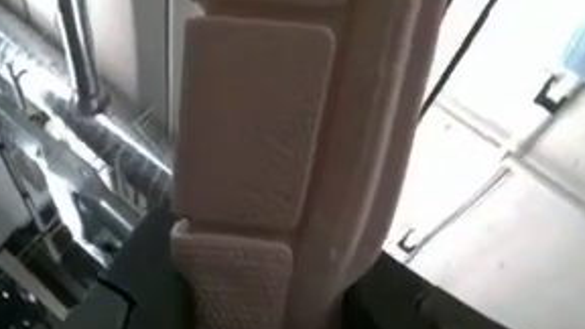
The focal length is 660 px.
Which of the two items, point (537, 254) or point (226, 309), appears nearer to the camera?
point (226, 309)

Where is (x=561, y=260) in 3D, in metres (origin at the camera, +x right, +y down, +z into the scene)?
(1.207, 0.433, 3.221)

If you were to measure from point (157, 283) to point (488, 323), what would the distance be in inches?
1.40

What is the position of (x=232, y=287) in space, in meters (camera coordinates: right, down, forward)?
(-0.007, 0.014, 0.078)

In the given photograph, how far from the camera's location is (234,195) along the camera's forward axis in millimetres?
78

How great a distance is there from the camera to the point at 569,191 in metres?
2.929

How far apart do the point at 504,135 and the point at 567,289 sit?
35.92 inches

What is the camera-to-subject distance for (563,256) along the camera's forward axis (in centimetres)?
320.2

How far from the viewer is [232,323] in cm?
7.9

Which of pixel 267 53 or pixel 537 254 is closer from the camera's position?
pixel 267 53

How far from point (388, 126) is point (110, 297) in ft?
0.121

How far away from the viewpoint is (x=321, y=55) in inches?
2.94

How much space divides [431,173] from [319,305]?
3170 millimetres

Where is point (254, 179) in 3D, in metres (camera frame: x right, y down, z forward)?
(-0.005, 0.002, 0.077)

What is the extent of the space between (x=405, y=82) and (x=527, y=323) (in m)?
3.843

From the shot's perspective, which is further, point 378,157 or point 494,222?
point 494,222

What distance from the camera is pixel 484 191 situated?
313.6cm

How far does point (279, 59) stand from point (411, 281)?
0.100ft

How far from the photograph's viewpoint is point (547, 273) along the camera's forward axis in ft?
10.886

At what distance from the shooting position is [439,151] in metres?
3.076

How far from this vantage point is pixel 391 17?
7.4 cm
